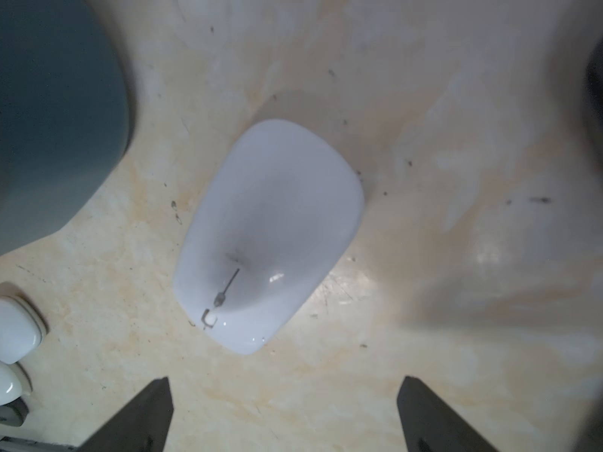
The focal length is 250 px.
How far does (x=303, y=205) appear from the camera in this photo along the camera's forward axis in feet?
0.325

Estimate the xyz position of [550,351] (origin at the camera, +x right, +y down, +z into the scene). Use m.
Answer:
(0.091, 0.043, 0.097)

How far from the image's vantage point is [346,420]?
142 mm

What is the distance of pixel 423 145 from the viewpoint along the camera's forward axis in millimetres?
87

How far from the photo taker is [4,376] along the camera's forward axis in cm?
26.9

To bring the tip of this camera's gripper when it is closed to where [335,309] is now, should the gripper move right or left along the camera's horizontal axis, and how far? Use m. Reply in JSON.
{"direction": "right", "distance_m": 0.021}

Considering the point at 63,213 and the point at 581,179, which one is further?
the point at 63,213

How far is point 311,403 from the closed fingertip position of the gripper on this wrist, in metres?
0.070

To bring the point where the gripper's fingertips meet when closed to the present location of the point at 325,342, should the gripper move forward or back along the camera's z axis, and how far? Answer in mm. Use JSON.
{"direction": "forward", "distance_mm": 35}

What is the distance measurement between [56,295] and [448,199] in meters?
0.279

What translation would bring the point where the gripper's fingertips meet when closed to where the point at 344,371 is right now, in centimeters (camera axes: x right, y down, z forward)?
(2.7, 1.6, 3.8)

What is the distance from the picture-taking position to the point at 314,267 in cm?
10.4

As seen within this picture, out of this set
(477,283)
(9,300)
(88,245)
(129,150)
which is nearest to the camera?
(477,283)

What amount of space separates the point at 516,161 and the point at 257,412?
186 millimetres

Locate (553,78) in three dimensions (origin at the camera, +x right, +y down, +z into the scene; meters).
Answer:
(0.067, -0.036, 0.073)

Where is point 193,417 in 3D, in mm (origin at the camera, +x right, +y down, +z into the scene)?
(-89, 146, 196)

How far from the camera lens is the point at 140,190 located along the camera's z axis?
0.425 feet

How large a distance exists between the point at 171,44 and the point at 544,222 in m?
0.143

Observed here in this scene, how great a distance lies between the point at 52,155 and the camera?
8.4cm

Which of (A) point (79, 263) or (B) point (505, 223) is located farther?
(A) point (79, 263)

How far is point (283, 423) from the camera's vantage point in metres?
0.161

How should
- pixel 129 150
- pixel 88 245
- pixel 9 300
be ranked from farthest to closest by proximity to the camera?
pixel 9 300 → pixel 88 245 → pixel 129 150

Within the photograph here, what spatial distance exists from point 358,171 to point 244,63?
0.056 m

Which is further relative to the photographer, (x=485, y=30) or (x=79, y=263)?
(x=79, y=263)

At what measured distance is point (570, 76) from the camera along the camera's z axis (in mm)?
72

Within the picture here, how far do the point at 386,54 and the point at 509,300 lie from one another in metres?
0.090
